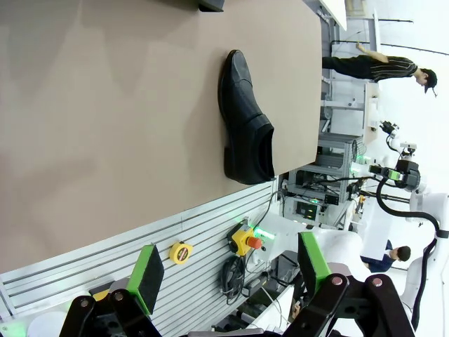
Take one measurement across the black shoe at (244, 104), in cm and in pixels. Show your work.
Real size ≈ 26.9 cm
Edge pixels: (240, 51), (252, 183)
Size in pixels = √((252 - 240)² + (183 - 51)²) = 133 px
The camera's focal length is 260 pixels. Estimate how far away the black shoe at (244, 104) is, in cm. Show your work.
Distance = focal length × real size / size in pixels = 260 × 26.9 / 133 = 52.6 cm
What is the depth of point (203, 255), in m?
0.760
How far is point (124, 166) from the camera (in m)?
0.355
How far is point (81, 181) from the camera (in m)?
0.304
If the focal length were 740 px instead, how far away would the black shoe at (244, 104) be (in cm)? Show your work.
Distance = focal length × real size / size in pixels = 740 × 26.9 / 133 = 149.7 cm
